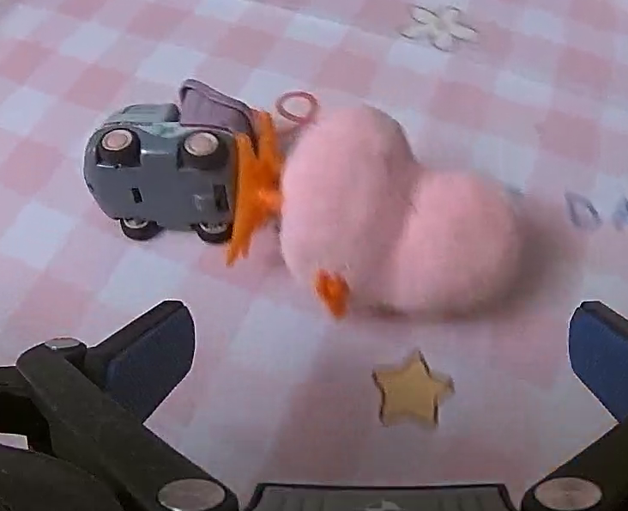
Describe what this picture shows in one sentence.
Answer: A robot gripper reaches over a pink and white checked cloth where a toy vehicle lies tipped on its side next to a fluffy pink toy with orange parts.
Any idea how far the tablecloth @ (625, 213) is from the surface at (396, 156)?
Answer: The segment joining the tablecloth @ (625, 213) and the surface at (396, 156) has a length of 4.7 in.
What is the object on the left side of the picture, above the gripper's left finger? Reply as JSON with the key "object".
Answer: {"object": "toy vehicle"}
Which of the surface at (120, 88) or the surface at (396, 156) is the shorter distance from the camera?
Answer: Of the surface at (120, 88) and the surface at (396, 156), the lower depth value goes to the surface at (396, 156).
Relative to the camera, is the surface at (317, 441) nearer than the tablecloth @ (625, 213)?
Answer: Yes.
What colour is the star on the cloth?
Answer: The star is yellow-gold.
